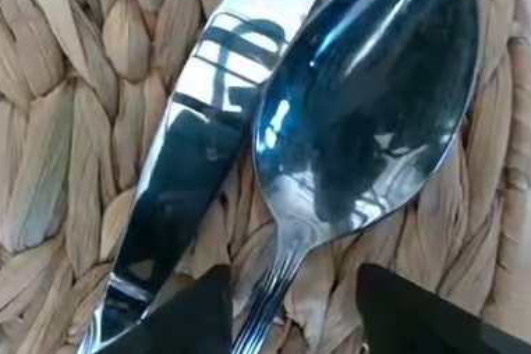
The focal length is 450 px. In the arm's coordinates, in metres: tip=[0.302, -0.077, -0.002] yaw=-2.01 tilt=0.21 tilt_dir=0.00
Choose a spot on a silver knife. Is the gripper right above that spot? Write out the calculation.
Silver knife: at (188, 145)
Where the gripper would land: (304, 283)
Gap right in the picture: about -0.026 m
Gap up in the picture: about 0.033 m
Picture right, in the arm's axes = (cos(yaw), sin(yaw)) = (cos(-2.01), sin(-2.01)) = (-0.425, -0.905)
Picture up, in the arm's axes = (-sin(yaw), cos(yaw)) = (0.905, -0.425)
Move = gap right * picture right + gap up * picture up = -0.026 * (-0.425, -0.905) + 0.033 * (0.905, -0.425) = (0.041, 0.010) m
Goal = tip + move = (0.302, -0.077) + (0.041, 0.010) = (0.343, -0.067) m
Length of the move = sqrt(0.041^2 + 0.010^2) = 0.042 m
Lined up (within 0.02 m)? 0.042 >= 0.02, so no
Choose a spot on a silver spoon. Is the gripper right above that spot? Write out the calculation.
Silver spoon: at (365, 89)
Where the gripper would land: (304, 283)
Gap right in the picture: about 0.011 m
Gap up in the picture: about 0.044 m
Picture right, in the arm's axes = (cos(yaw), sin(yaw)) = (cos(-2.01), sin(-2.01)) = (-0.425, -0.905)
Picture up, in the arm's axes = (-sin(yaw), cos(yaw)) = (0.905, -0.425)
Move = gap right * picture right + gap up * picture up = 0.011 * (-0.425, -0.905) + 0.044 * (0.905, -0.425) = (0.035, -0.029) m
Goal = tip + move = (0.302, -0.077) + (0.035, -0.029) = (0.337, -0.106) m
Length of the move = sqrt(0.035^2 + (-0.029)^2) = 0.045 m
Lined up (within 0.02 m)? 0.045 >= 0.02, so no
